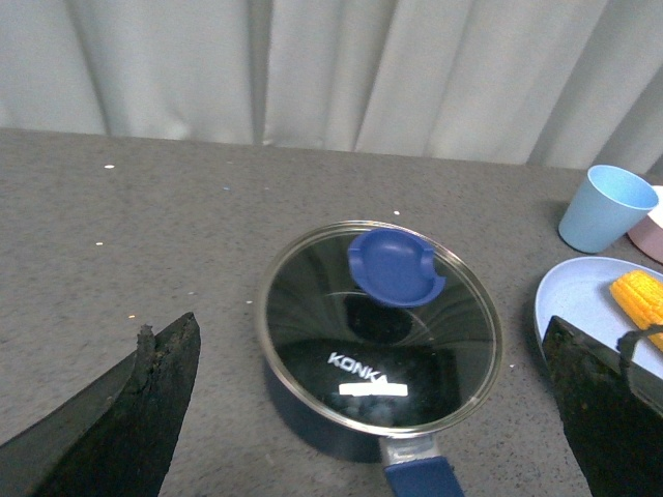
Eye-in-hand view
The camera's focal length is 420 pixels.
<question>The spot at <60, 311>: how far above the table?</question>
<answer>0.000 metres</answer>
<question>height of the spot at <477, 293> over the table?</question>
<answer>0.089 metres</answer>
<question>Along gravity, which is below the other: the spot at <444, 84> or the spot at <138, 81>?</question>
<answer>the spot at <138, 81></answer>
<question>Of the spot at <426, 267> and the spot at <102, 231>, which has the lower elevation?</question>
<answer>the spot at <102, 231></answer>
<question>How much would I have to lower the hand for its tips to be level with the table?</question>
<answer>0.227 metres</answer>
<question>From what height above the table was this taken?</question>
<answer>0.312 metres</answer>
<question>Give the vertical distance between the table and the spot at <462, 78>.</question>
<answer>0.115 metres</answer>
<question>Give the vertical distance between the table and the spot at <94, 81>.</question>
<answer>0.062 metres</answer>
